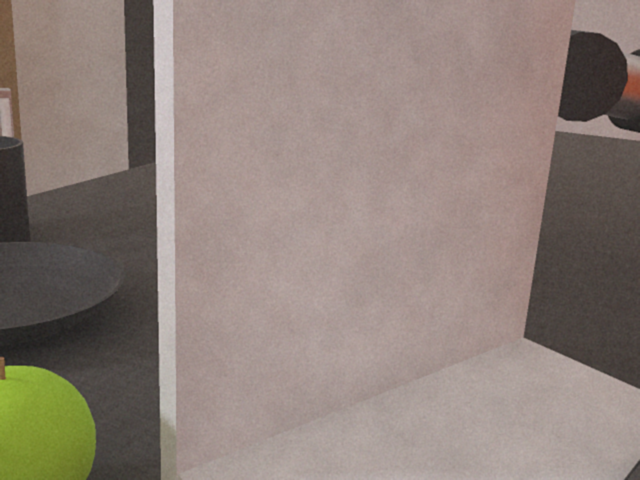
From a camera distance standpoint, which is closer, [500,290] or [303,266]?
[303,266]

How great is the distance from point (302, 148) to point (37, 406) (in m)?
0.169

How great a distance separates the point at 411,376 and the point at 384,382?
24mm

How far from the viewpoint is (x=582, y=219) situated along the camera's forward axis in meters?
0.919

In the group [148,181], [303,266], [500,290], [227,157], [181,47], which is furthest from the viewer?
[148,181]

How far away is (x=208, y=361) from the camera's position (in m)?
0.354

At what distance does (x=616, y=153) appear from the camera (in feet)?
4.538

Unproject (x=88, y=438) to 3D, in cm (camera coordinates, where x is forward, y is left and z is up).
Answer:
(33.9, 10.8, -9.3)

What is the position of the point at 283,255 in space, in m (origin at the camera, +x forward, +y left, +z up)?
(0.366, 0.018, -0.008)

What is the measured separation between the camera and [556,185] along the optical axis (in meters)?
1.095

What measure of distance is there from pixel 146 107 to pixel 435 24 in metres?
2.745

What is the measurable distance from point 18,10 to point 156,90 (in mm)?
4055

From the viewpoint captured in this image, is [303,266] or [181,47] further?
[303,266]

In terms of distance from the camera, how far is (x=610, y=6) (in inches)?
116.97

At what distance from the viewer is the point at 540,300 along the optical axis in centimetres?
65.1

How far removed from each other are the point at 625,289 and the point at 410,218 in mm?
364

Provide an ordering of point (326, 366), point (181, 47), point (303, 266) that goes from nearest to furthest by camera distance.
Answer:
point (181, 47)
point (303, 266)
point (326, 366)

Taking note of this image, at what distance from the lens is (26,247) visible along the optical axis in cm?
62.2

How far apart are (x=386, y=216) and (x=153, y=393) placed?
0.190 meters

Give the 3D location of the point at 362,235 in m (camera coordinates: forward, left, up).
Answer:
(0.398, -0.023, 0.002)

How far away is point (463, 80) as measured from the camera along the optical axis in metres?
0.416

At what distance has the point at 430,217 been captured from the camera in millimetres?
430
